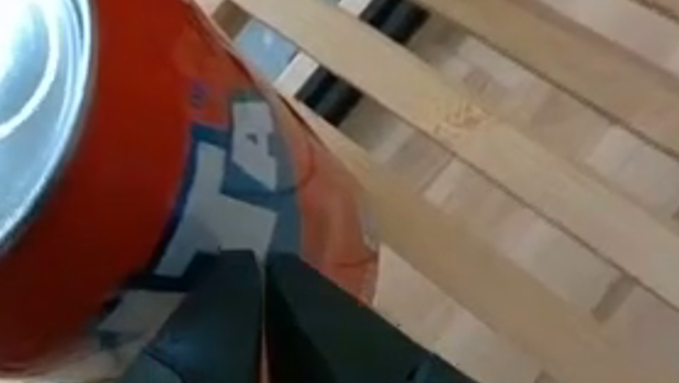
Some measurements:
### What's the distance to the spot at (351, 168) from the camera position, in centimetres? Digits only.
19.9

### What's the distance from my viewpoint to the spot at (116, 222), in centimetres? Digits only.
9.5

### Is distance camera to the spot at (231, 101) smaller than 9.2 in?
Yep

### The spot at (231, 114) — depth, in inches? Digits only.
4.5

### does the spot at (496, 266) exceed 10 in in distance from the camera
Nope

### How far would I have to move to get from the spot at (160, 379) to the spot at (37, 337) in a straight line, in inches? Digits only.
1.5

